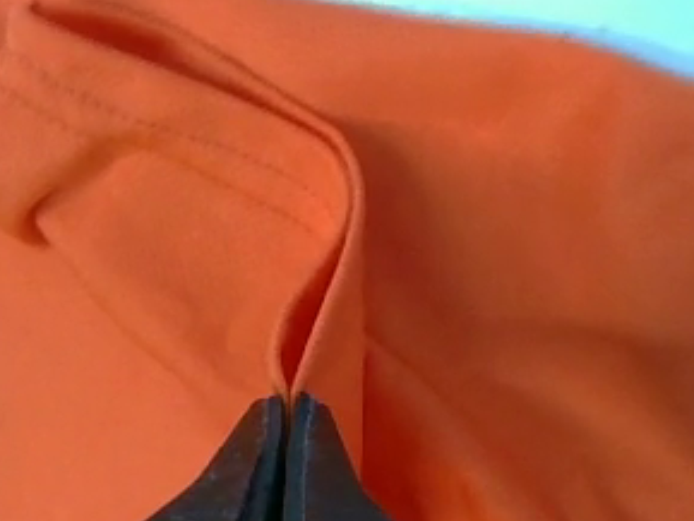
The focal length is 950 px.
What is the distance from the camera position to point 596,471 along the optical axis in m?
0.184

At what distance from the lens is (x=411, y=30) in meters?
0.180

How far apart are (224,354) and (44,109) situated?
64mm

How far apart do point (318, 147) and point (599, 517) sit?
0.092m

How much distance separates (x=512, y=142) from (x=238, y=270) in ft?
0.206

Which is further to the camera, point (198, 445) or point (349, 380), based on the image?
point (198, 445)

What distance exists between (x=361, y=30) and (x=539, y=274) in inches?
2.28

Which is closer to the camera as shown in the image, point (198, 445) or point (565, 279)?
point (565, 279)

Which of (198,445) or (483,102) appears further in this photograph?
(198,445)

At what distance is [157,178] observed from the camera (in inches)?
7.96

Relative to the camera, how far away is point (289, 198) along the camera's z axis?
195mm

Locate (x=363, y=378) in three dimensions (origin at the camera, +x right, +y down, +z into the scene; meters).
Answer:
(0.003, 0.025, 0.196)

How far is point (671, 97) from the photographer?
168 millimetres

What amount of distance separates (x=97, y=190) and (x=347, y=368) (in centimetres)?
6.8

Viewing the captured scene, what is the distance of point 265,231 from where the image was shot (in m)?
0.198

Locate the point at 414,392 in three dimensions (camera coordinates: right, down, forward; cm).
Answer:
(1.4, 2.7, 19.3)

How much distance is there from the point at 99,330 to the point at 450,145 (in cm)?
9.6

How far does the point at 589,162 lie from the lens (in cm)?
17.5

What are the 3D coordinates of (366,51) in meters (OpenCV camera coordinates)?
(0.004, -0.040, 0.183)

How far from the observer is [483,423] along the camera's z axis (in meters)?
0.191

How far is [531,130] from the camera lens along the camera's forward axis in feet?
0.586
